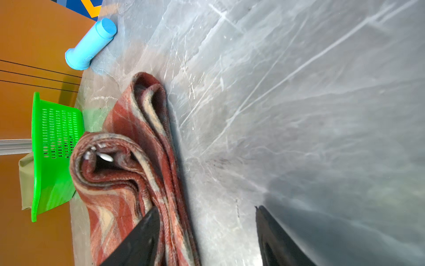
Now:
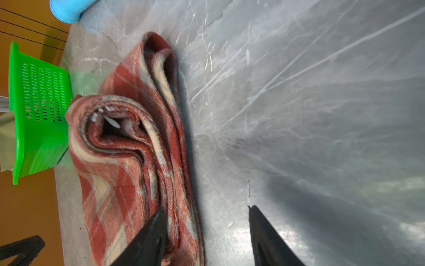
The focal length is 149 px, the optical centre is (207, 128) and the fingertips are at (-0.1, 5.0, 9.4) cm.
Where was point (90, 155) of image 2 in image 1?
[87, 190]
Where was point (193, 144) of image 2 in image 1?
[185, 168]
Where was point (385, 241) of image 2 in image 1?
[370, 255]
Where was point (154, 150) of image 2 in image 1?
[147, 178]
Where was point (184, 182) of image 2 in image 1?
[177, 207]
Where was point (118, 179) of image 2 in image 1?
[119, 209]
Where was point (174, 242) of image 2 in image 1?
out of view
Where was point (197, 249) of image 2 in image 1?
out of view
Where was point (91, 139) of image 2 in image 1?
[84, 176]
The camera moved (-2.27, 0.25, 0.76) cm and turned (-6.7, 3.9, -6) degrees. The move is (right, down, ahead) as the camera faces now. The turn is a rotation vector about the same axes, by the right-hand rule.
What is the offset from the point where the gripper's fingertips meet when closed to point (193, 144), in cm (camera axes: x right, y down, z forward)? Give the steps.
Match in image 1: (185, 168)
Lens distortion: small
Without the rotation = (185, 168) rotated by (6.7, -3.9, 6) degrees = (172, 147)
Shift in x = 172 − 193 = -21 px
Pixels from centre = 172 − 207 = -35 px
Depth = (focal length × move right − pixels from centre × move ahead) / shift = (149 × (-2.27) − (-35) × 0.76) / (-21) = (-338.23 − (-26.6)) / (-21) = -311.63 / (-21) = 14.8 cm
Right of the camera = (x − centre x) × depth / focal length = (193 − 207) × 14.8 / 149 = -1.4 cm
Down from the camera = (y − centre y) × depth / focal length = (144 − 128) × 14.8 / 149 = 1.6 cm
From the fingertips = (right, down, depth) − fingertips = (-1.4, 1.6, 14.8) − (-0.1, 5.0, 9.4) = (-1.3, -3.4, 5.4) cm
Between the fingers? no
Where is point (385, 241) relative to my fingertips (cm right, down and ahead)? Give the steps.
Match in image 1: (370, 255)
Lens distortion: small
Without the rotation = (370, 255) rotated by (6.7, -3.9, 6) degrees = (326, 234)
Shift in x = 326 − 385 = -59 px
Pixels from centre = 326 − 207 = 119 px
Depth = (focal length × move right − pixels from centre × move ahead) / shift = (149 × (-2.27) − 119 × 0.76) / (-59) = (-338.23 − 90.44) / (-59) = -428.67 / (-59) = 7.3 cm
Right of the camera ≈ 8.7 cm
Down from the camera ≈ 5.1 cm
From the fingertips = (right, down, depth) − fingertips = (8.7, 5.1, 7.3) − (-0.1, 5.0, 9.4) = (8.8, 0.1, -2.1) cm
Between the fingers? no
